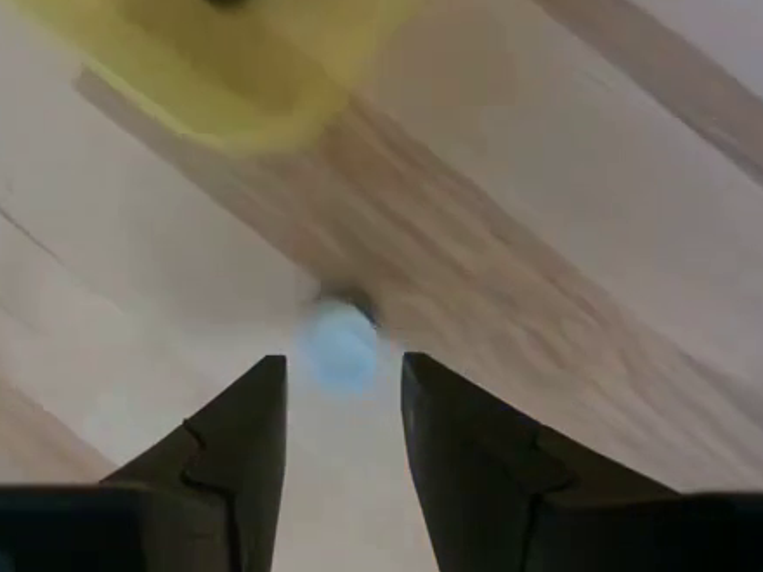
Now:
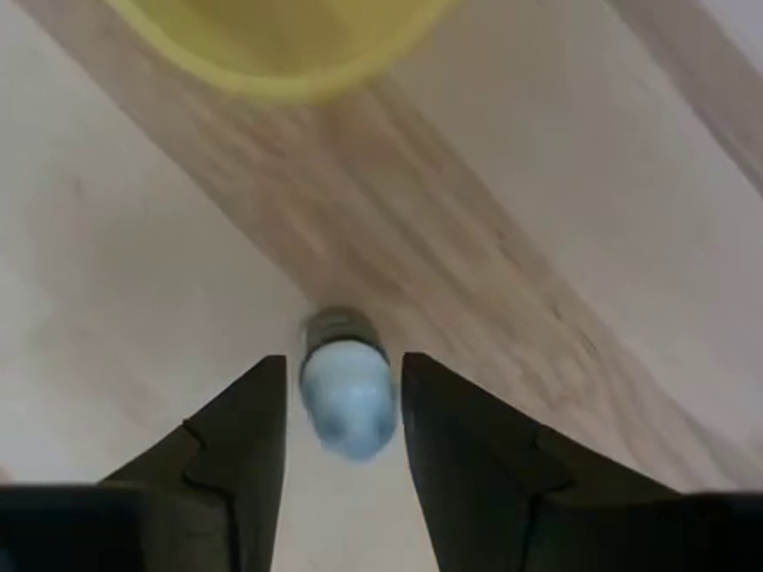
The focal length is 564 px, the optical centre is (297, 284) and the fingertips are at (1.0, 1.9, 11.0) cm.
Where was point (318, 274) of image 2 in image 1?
[332, 269]
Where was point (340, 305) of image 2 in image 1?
[350, 289]
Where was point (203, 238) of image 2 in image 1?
[240, 253]
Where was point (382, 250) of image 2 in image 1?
[389, 246]
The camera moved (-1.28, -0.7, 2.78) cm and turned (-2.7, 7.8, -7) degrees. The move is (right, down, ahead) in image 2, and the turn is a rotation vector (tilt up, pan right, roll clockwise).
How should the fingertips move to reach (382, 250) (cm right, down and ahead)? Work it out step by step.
Same point in image 1: (389, 246)
Lens distortion: small
Without the rotation = (389, 246) rotated by (2.7, -7.8, 7) degrees = (317, 227)
Shift in x = 317 - 382 = -65 px
Pixels from centre = 317 - 297 = 20 px
Depth = (focal length * move right - pixels from centre * move ahead) / shift = (564 * (-1.28) - 20 * 2.78) / (-65) = (-721.92 - 55.6) / (-65) = -777.52 / (-65) = 12.0 cm
Right of the camera = (x - centre x) * depth / focal length = (382 - 297) * 12.0 / 564 = 1.8 cm
Down from the camera = (y - centre y) * depth / focal length = (250 - 284) * 12.0 / 564 = -0.7 cm
Offset = (right, down, depth) - fingertips = (1.8, -0.7, 12.0) - (1.0, 1.9, 11.0) = (0.8, -2.6, 1.0) cm
Between the fingers? no
